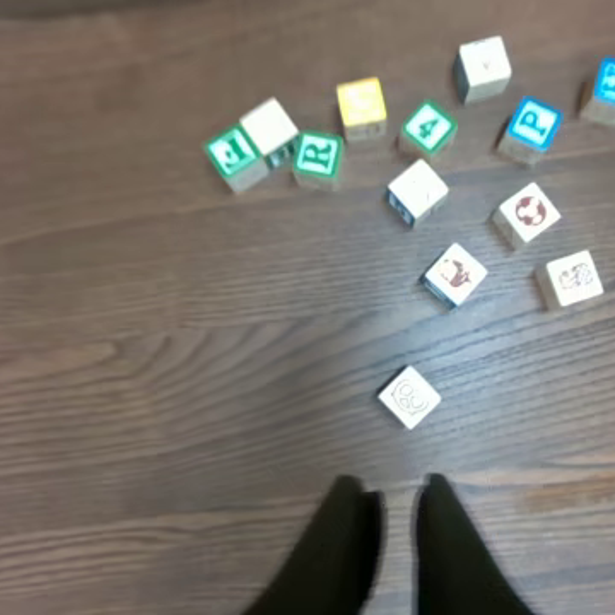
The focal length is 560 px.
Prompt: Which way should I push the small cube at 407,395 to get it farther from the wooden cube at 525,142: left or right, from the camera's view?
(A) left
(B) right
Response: A

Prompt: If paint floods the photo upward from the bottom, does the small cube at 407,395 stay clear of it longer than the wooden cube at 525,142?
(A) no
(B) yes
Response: A

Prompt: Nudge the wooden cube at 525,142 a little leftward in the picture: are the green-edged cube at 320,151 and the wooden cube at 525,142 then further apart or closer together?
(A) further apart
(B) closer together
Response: B

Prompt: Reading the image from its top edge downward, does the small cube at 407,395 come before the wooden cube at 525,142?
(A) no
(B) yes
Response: A

